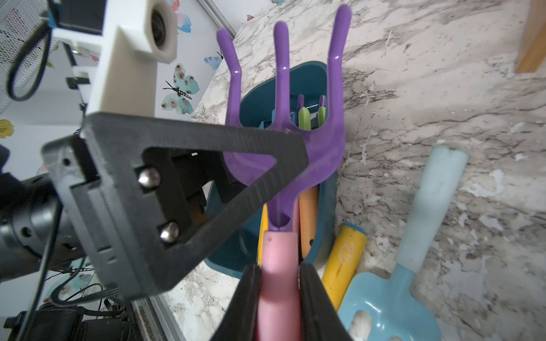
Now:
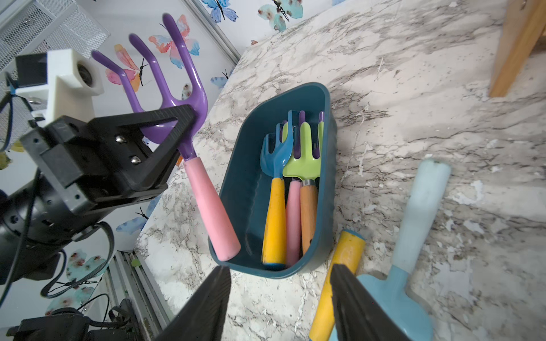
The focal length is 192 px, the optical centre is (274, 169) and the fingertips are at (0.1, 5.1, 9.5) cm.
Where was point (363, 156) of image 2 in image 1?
[367, 142]
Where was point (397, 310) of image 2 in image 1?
[400, 311]
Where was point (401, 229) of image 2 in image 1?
[408, 224]
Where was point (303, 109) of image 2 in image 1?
[302, 92]
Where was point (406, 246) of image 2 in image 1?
[413, 243]
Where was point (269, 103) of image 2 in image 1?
[266, 85]
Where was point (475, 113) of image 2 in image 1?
[498, 92]
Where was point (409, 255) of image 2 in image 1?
[416, 253]
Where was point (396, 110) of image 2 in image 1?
[405, 90]
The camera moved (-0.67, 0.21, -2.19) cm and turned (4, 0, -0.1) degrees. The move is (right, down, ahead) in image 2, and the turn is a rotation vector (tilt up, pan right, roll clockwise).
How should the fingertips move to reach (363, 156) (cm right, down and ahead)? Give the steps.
Same point in image 1: (367, 142)
Lens distortion: small
Corrected for the turn = (367, 142) rotated by (-4, 0, 0.1) degrees = (366, 156)
Parallax in x = 366 - 363 = 3 px, too small to triangulate
Estimated depth ≈ 25.1 cm
Right of the camera ≈ 11.7 cm
Down from the camera ≈ -1.5 cm
From the fingertips = (right, down, depth) - fingertips = (11.7, -1.5, 25.1) - (0.1, 5.1, 9.5) = (11.6, -6.6, 15.6) cm
Is that point where the fingertips would close? no
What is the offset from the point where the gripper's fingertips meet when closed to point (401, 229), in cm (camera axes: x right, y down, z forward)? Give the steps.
Same point in image 1: (408, 224)
Lens distortion: small
Corrected for the turn = (408, 224) rotated by (-4, 0, 0.1) degrees = (411, 239)
Parallax in x = 411 - 401 = 10 px
Pixels from centre = 411 - 274 = 137 px
Depth = (focal length · move right - pixels from centre · move ahead) / parallax = (192 · (-0.67) - 137 · (-2.19)) / 10 = (-128.64 - (-300.03)) / 10 = 171.39 / 10 = 17.1 cm
Right of the camera ≈ 11.4 cm
Down from the camera ≈ 5.0 cm
From the fingertips = (right, down, depth) - fingertips = (11.4, 5.0, 17.1) - (0.1, 5.1, 9.5) = (11.3, -0.1, 7.6) cm
Is that point where the fingertips would close? no
